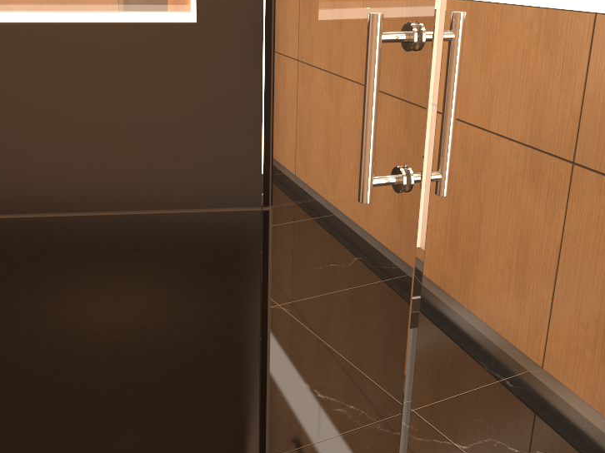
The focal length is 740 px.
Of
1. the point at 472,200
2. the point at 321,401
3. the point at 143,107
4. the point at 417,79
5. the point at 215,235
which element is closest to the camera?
the point at 417,79

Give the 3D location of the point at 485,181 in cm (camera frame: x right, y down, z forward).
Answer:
(77, -19, 318)

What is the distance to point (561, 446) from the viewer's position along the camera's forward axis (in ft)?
8.74

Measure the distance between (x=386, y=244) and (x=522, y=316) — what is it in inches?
72.6

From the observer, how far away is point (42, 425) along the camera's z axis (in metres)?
2.24

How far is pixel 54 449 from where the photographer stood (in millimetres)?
2271

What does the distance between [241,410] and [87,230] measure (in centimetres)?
76

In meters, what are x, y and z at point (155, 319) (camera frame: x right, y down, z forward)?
(-0.44, 0.28, 2.18)

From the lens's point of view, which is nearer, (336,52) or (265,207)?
(336,52)

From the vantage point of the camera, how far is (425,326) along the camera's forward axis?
3.47 m

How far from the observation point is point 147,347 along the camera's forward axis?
2.21 metres

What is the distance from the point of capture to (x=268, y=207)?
2040 millimetres

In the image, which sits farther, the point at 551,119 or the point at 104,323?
the point at 551,119

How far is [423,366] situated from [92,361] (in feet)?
4.87

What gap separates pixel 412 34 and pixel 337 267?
1.93 feet

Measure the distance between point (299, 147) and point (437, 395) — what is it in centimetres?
154

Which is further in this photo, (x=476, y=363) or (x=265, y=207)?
(x=476, y=363)

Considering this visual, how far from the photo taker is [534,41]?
279cm

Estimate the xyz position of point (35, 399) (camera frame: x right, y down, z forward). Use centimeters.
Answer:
(-81, 52, 220)

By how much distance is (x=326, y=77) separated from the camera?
157 cm

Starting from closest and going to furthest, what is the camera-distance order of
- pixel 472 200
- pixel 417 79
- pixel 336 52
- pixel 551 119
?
pixel 417 79 → pixel 336 52 → pixel 551 119 → pixel 472 200

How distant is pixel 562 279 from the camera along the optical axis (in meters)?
2.79

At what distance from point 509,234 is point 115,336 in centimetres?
168
